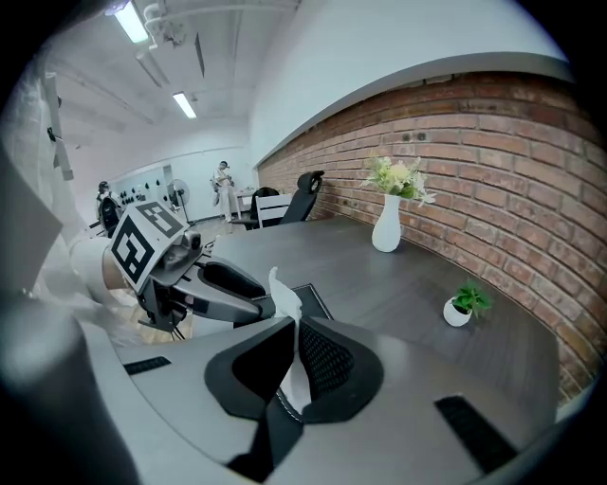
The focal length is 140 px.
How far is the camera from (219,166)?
3.310 metres

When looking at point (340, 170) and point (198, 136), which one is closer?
point (340, 170)

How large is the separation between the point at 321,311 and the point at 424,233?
0.594m

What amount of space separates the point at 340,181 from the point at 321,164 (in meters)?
0.291

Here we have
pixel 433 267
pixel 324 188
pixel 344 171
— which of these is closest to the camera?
pixel 433 267

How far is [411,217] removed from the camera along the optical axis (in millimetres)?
532

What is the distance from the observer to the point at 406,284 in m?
0.331

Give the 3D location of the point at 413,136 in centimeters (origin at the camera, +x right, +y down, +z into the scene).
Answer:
(45.8, -44.6, 40.8)

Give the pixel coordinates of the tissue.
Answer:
(284,301)

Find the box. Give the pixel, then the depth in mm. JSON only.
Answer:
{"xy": [312, 301], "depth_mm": 192}

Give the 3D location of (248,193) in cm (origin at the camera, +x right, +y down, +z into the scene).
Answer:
(-145.2, -143.4, 363.6)

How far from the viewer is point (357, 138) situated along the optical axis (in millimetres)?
673

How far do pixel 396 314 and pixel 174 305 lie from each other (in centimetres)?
37.5

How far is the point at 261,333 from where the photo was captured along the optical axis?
0.079m

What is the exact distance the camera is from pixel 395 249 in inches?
19.71

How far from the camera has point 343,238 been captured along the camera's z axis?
616 mm

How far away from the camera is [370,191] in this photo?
70.9cm

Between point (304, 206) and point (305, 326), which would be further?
point (304, 206)

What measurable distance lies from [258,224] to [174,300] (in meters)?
1.378
